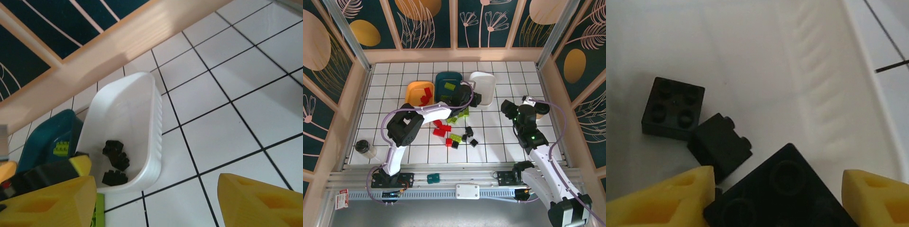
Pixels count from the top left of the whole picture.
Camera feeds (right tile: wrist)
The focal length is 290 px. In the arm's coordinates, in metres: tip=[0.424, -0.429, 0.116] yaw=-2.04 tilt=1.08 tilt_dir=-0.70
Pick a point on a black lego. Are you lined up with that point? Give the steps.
Black lego: at (785, 198)
Spot straight below the gripper: (776, 184)
Offset right in the picture ≈ -0.003 m
Offset up in the picture ≈ -0.007 m
Picture right, in the arm's axes = (cos(yaw), sin(yaw)) = (cos(-2.04), sin(-2.04)) = (-0.452, -0.892)
Picture up, in the arm's axes = (-sin(yaw), cos(yaw)) = (0.892, -0.452)
Move = offset right × picture right + offset up × picture up = -0.003 × (-0.452, -0.892) + (-0.007) × (0.892, -0.452) = (-0.005, 0.006) m
Target = tip + move = (0.424, -0.429) + (-0.005, 0.006) = (0.419, -0.423) m
Distance to move = √((-0.005)² + 0.006²) = 0.008 m
Lined up (within 0.02 m)? 0.008 < 0.02, so yes
